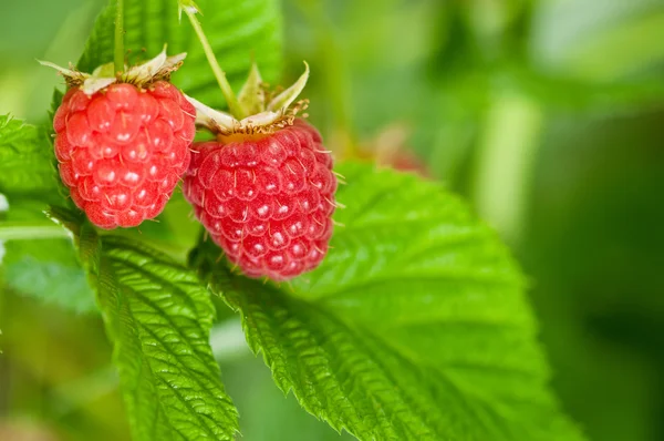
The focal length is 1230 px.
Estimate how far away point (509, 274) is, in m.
0.198
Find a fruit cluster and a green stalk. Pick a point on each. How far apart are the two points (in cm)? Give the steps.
Fruit cluster: pixel (217, 175), depth ≈ 15.4 cm
Green stalk: pixel (216, 67), depth ≈ 14.9 cm
Offset across the image ≈ 1.3 cm
Depth offset = 15.4 - 14.9 = 0.5 cm
Distance = sqrt(offset across the image^2 + depth offset^2) = sqrt(1.3^2 + 0.5^2) = 1.4 cm
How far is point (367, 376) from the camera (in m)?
0.169
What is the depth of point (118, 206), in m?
0.149
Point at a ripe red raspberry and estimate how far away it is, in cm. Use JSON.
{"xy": [266, 198], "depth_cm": 15.7}
